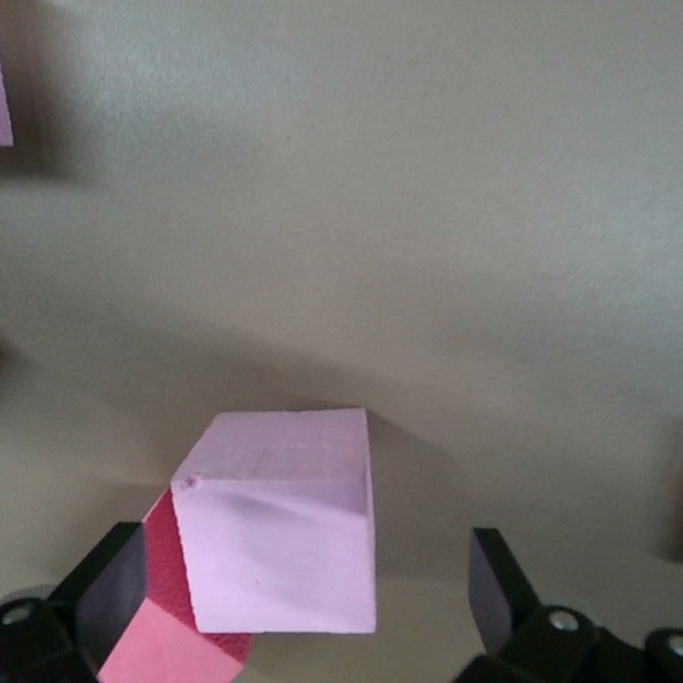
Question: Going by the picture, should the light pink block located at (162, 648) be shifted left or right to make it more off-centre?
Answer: left

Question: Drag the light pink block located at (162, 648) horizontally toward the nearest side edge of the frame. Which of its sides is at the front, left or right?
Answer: left

